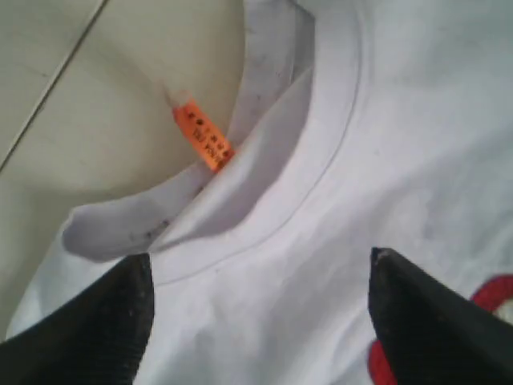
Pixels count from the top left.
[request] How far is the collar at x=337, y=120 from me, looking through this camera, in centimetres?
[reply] approx. 18.7 centimetres
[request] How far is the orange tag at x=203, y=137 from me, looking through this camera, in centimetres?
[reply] approx. 18.0 centimetres
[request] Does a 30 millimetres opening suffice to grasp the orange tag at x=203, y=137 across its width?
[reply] yes
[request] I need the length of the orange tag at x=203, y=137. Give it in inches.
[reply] approx. 1.3 inches
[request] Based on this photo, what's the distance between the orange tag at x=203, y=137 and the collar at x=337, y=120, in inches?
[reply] approx. 2.5 inches
